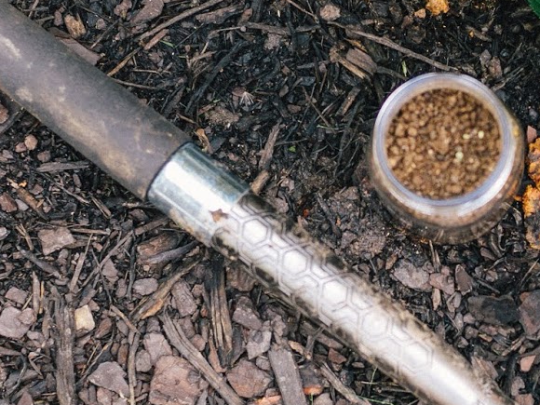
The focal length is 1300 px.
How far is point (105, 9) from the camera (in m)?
0.679
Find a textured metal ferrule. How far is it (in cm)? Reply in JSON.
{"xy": [327, 292], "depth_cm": 63.5}
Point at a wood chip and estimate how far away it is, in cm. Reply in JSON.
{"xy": [294, 399], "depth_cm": 67.5}
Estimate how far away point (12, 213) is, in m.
0.674
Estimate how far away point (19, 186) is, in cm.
67.4
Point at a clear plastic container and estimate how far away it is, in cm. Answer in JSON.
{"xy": [459, 205], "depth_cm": 64.9}
